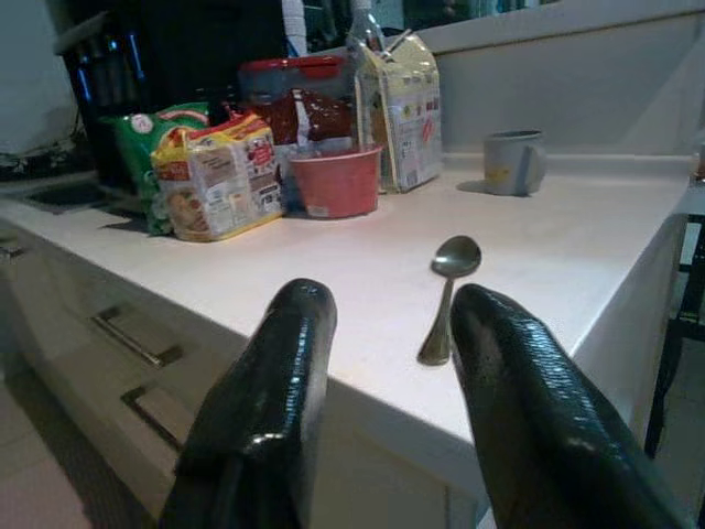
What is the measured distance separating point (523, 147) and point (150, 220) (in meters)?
0.500

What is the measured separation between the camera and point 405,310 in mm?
332

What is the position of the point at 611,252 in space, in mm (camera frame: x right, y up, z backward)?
(224, 9, -392)

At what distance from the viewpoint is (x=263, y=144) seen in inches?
22.94

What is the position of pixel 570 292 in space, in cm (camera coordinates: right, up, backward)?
(15.8, -2.1, -33.0)

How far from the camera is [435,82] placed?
2.285ft

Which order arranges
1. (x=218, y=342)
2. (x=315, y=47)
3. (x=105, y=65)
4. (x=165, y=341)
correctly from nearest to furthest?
(x=218, y=342) < (x=165, y=341) < (x=105, y=65) < (x=315, y=47)

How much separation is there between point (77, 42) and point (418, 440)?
2.658 feet

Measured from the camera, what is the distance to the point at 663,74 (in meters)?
0.562

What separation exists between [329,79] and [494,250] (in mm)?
423

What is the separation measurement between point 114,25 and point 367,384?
65.1cm

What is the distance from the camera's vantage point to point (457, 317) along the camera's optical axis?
98 millimetres

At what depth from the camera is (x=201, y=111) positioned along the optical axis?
0.625m

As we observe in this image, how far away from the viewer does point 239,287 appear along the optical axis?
41.2cm

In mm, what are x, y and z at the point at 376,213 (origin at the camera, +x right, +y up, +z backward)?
(28, 67, -598)

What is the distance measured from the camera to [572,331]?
28.3 centimetres

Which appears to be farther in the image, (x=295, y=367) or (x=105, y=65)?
(x=105, y=65)

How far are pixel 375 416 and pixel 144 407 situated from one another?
0.495 m

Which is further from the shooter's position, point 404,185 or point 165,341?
point 404,185

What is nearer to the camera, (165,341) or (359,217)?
(165,341)

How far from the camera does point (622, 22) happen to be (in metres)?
0.559

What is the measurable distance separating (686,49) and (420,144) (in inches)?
13.48

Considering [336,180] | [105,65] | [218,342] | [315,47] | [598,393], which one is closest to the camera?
[598,393]
